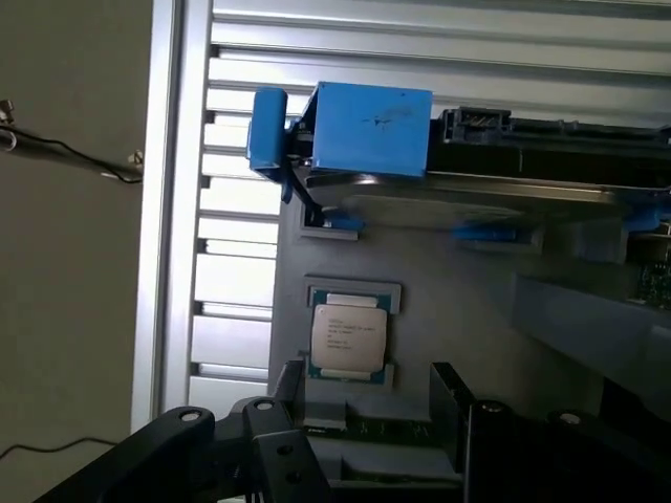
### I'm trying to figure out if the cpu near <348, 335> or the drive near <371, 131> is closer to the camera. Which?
The drive

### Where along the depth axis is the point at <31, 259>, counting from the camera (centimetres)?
Roughly 110.8 centimetres

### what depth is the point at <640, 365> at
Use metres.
Roughly 0.124 metres

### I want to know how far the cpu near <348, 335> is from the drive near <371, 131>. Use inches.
Roughly 6.2 inches

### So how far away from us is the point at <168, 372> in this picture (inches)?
Roughly 10.1 inches

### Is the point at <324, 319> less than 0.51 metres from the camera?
Yes

